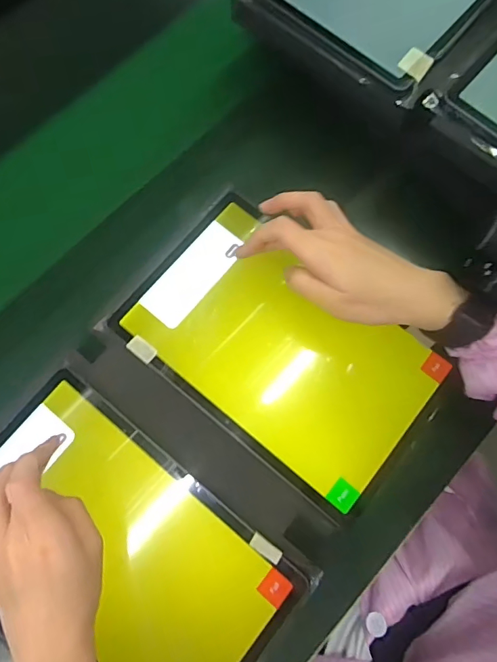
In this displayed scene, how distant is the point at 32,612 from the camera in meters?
0.266

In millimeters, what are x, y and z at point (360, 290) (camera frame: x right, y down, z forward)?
(75, -28, 301)

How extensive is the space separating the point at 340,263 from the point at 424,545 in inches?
12.29

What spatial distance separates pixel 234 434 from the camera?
0.355 metres

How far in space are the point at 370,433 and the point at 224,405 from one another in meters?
0.118

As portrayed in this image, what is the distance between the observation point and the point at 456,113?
13.77 inches

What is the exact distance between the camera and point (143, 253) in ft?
1.450

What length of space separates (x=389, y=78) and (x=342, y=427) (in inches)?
10.96

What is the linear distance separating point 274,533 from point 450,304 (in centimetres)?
21.2

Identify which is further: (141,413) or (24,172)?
(24,172)

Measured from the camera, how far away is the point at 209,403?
360 millimetres

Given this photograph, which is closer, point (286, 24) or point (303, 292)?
point (303, 292)

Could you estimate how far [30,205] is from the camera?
500mm

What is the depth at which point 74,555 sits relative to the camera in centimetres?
27.8

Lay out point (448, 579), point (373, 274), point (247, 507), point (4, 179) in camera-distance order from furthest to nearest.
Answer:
point (4, 179) > point (448, 579) > point (247, 507) > point (373, 274)

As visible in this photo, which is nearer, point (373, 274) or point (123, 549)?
point (373, 274)

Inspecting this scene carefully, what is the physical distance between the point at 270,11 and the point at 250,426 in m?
0.344

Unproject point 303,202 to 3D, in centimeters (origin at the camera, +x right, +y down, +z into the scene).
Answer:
(4.0, -9.4, 32.8)

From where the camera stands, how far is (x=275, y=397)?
0.362 metres

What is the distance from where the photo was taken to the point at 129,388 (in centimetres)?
36.3

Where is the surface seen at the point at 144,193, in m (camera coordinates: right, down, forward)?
(-0.106, -0.140, 0.459)

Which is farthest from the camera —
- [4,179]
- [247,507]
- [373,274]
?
[4,179]

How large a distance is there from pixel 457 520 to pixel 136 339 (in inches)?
14.58
